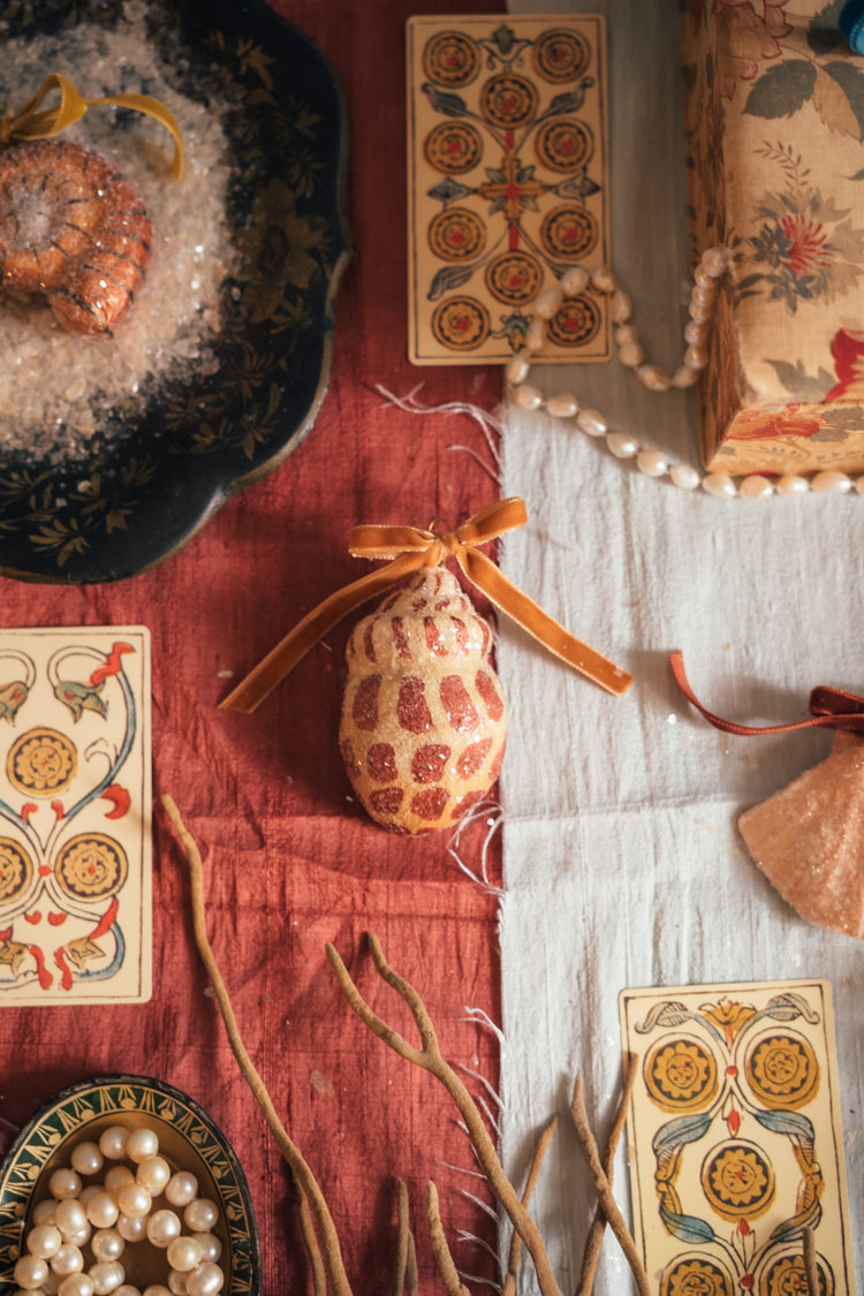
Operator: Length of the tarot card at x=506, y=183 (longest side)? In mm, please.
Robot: 125 mm
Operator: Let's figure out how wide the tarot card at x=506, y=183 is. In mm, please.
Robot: 71 mm
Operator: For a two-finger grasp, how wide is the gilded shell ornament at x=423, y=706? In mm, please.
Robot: 53 mm
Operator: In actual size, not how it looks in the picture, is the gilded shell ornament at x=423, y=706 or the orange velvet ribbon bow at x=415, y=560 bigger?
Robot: the orange velvet ribbon bow
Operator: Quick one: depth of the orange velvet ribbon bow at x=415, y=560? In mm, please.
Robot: 487 mm
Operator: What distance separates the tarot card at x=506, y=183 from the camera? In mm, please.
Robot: 521 mm
